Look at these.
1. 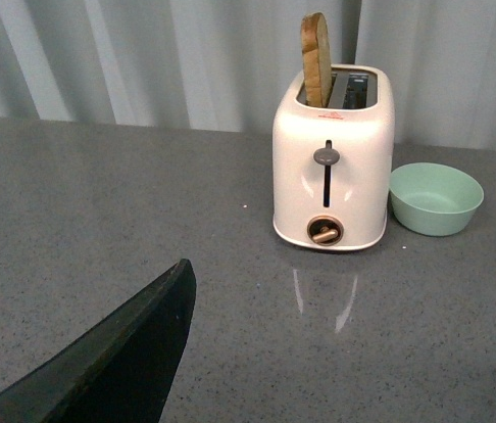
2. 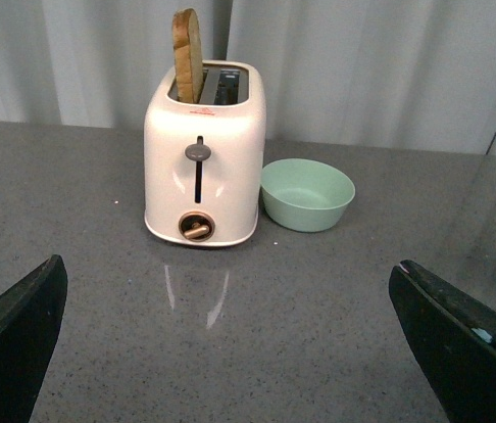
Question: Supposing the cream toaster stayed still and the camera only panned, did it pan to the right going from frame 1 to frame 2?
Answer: yes

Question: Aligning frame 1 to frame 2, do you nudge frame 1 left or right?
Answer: left

